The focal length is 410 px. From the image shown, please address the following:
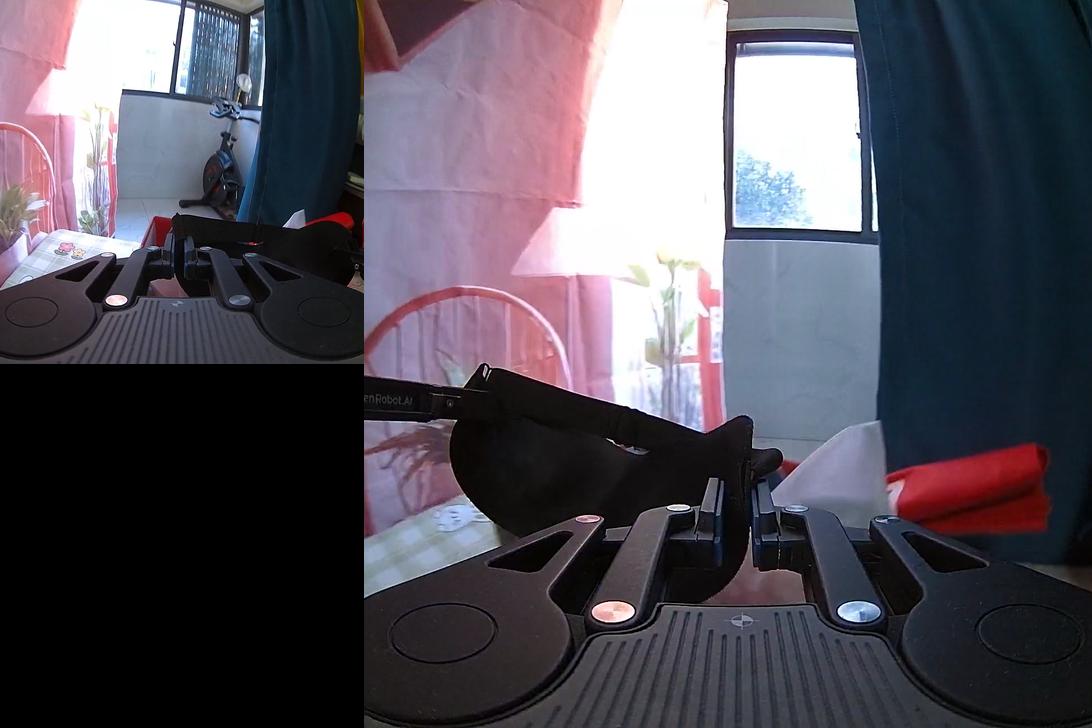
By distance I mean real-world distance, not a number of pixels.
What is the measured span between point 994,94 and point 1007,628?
1.510 ft

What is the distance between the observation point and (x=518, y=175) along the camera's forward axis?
551 millimetres

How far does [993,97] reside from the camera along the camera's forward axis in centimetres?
29.5

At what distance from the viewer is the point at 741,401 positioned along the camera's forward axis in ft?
6.928

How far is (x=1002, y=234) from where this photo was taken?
332 mm

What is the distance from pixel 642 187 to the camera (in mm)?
791

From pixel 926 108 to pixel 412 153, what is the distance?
0.635 m

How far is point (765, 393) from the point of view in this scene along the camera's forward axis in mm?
2073

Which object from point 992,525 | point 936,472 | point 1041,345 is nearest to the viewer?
point 992,525

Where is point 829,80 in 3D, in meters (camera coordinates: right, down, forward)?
(0.530, -1.537, 1.828)

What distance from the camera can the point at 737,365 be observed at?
2.091 m

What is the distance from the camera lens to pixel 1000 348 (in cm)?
35.7

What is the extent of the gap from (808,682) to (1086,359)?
0.429 meters

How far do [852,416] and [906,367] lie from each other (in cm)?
162.7

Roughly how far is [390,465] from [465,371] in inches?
7.08

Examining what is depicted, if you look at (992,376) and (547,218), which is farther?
(547,218)

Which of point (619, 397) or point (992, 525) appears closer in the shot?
point (992, 525)

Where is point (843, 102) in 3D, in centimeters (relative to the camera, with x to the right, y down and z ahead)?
(59.2, -139.0, 183.9)

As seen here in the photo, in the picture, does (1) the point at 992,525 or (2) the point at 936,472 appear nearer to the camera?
(1) the point at 992,525

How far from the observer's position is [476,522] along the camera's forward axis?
1.466ft

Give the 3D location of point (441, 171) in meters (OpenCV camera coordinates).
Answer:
(-0.397, -0.275, 0.439)

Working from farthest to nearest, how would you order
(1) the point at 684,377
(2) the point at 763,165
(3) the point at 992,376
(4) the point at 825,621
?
1. (2) the point at 763,165
2. (1) the point at 684,377
3. (3) the point at 992,376
4. (4) the point at 825,621

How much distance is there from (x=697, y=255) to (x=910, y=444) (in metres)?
0.706
